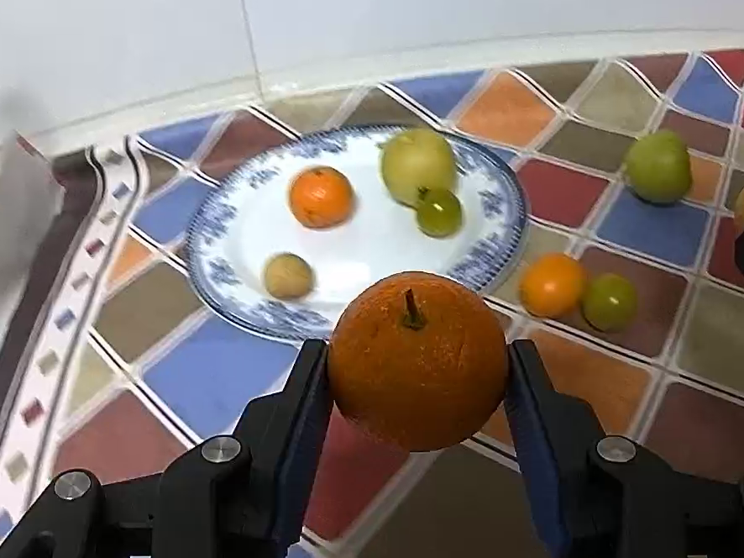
Query: With the gripper opened to 16mm, will the large orange at [419, 361] fit between the fingers?
Result: No.
